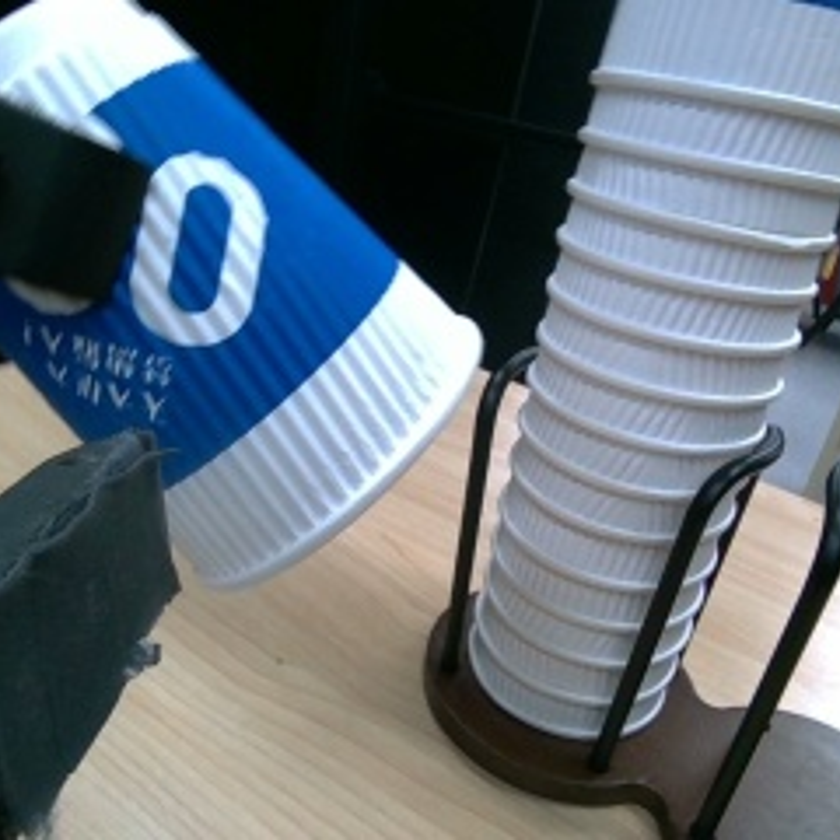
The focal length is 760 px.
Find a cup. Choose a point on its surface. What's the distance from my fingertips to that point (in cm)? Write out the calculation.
Where the fingertips would meet: at (512, 477), depth ≈ 11.2 cm
Cup: at (271, 348), depth ≈ 12.4 cm
Ahead = object depth - fingertip depth = 12.4 - 11.2 = 1.2 cm
Right of the fingertips ≈ -3.8 cm
Down from the fingertips ≈ -2.0 cm
Distance = √(ahead² + right² + down²) = √(1.2² + (-3.8)² + (-2.0)²) = 4.5 cm
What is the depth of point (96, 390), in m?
0.12
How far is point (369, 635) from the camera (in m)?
0.31
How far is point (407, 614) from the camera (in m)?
0.33
